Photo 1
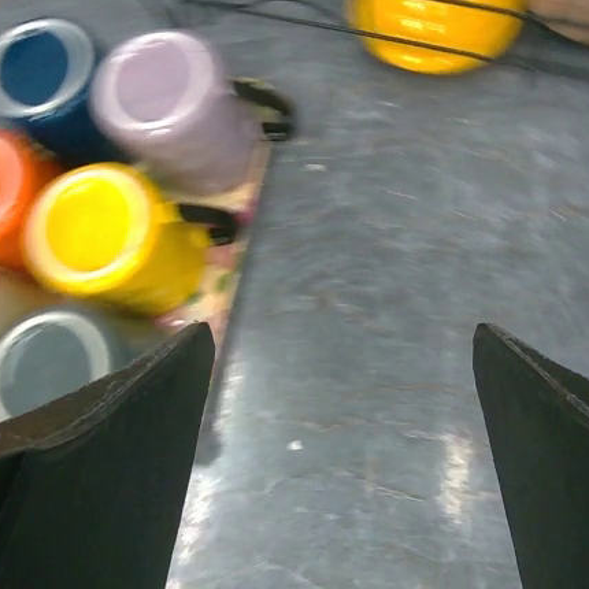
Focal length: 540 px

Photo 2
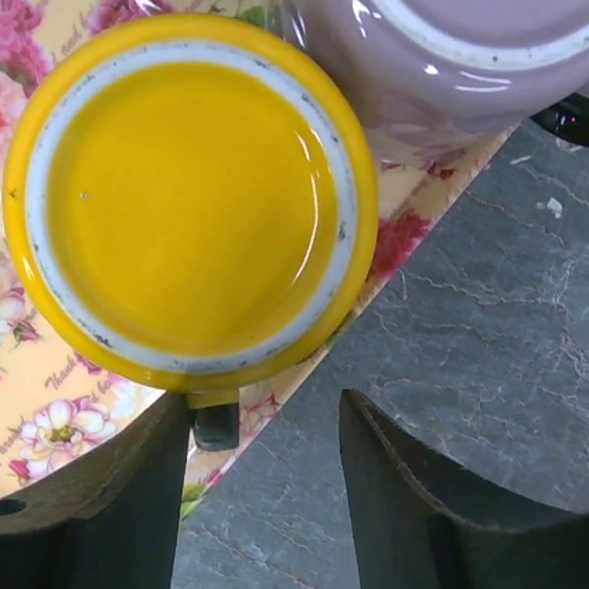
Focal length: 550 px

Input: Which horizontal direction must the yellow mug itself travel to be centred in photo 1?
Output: Right
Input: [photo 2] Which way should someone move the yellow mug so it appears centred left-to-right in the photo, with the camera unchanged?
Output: Right
